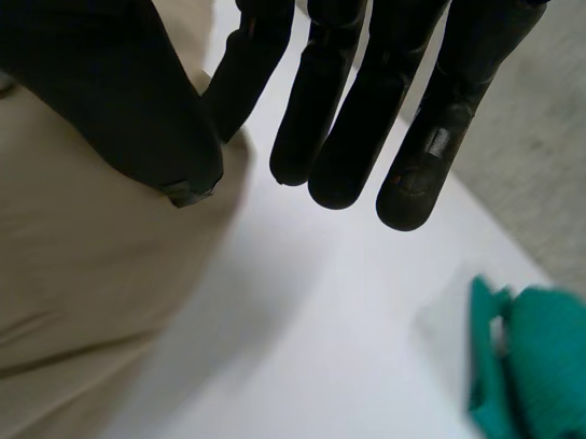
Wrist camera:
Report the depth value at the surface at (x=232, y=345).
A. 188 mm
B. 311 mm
A
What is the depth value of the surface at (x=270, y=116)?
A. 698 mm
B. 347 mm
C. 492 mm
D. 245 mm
B
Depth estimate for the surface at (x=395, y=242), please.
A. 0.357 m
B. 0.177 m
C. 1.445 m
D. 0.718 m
A
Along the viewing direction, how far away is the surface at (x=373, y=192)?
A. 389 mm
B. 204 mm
A
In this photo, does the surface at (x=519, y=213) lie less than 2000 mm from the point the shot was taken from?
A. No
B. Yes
B
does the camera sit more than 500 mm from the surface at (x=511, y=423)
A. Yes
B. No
B
